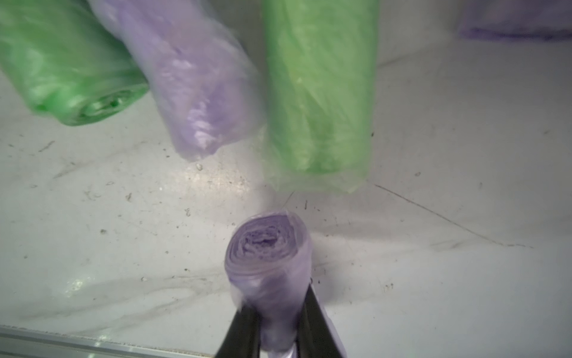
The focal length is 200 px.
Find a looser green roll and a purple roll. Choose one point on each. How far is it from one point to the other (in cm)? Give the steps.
Looser green roll: at (74, 73), depth ≈ 6.6 cm
Purple roll: at (191, 58), depth ≈ 6.1 cm
Difference in the image plane ≈ 4.1 cm
Depth difference = 6.6 − 6.1 = 0.5 cm
Straight-line distance = √(difference in the image plane² + depth difference²) = √(4.1² + 0.5²) = 4.1 cm
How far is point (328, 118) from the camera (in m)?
0.06
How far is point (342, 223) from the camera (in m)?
0.11
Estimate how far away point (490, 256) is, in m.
0.12
